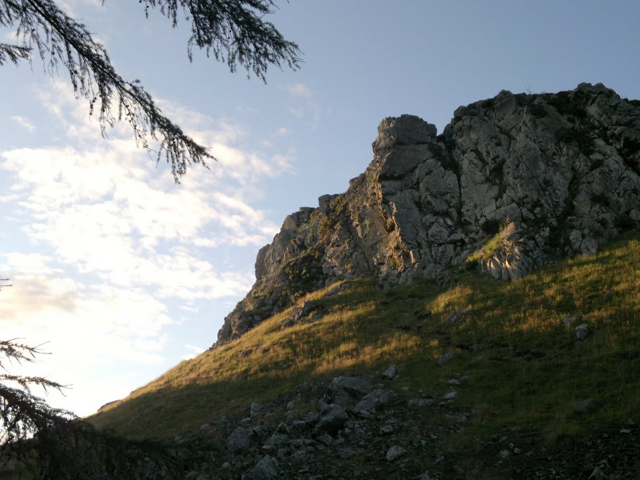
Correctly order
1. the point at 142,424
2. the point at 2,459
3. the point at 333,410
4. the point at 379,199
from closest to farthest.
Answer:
the point at 2,459
the point at 333,410
the point at 142,424
the point at 379,199

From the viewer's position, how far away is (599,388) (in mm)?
11962

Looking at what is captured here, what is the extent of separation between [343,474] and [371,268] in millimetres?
28985

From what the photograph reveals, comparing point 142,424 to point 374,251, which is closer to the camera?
point 142,424

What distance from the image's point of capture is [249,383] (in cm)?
2167

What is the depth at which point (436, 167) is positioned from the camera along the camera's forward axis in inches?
1461

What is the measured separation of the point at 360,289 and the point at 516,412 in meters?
22.6

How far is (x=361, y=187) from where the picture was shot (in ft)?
147

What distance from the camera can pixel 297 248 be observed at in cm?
5017

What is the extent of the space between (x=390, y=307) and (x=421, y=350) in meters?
9.10

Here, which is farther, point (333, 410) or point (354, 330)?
point (354, 330)

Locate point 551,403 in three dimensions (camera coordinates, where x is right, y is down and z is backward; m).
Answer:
(6.09, 4.32, -11.98)

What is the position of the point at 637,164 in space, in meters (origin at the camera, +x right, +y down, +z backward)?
(20.13, -4.78, -28.52)

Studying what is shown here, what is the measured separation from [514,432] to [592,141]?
26.4 metres

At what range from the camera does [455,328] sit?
21348 mm

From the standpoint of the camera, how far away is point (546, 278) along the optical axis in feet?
75.1

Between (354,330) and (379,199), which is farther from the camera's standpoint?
(379,199)

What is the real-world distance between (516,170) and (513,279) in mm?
10393

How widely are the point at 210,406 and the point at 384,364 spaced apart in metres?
7.45

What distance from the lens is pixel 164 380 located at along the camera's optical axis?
1236 inches

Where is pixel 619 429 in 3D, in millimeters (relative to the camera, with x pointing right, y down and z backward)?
(6268, 3956, -9423)

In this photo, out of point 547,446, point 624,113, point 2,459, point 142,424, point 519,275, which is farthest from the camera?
point 624,113

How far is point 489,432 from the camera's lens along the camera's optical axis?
1104 centimetres
